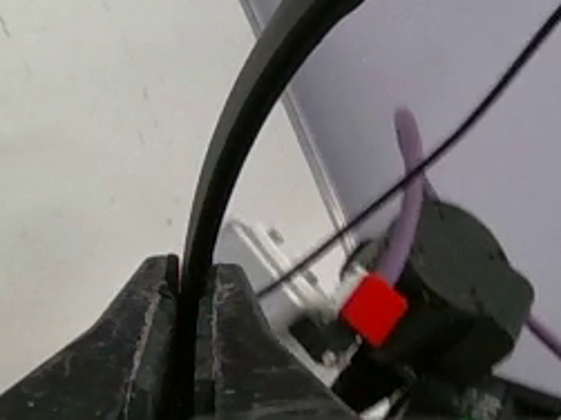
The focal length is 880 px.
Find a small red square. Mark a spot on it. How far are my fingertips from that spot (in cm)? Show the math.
Where the fingertips would meet: at (195, 281), depth ≈ 14.9 cm
Small red square: at (374, 307), depth ≈ 31.2 cm
Ahead = object depth − fingertip depth = 31.2 − 14.9 = 16.3 cm
Right of the fingertips ≈ 5.8 cm
Down from the fingertips ≈ 2.7 cm
Straight-line distance = √(ahead² + right² + down²) = √(16.3² + 5.8² + 2.7²) = 17.5 cm
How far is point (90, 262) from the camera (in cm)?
61.0
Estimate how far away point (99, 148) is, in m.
0.65
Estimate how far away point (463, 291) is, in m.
0.35
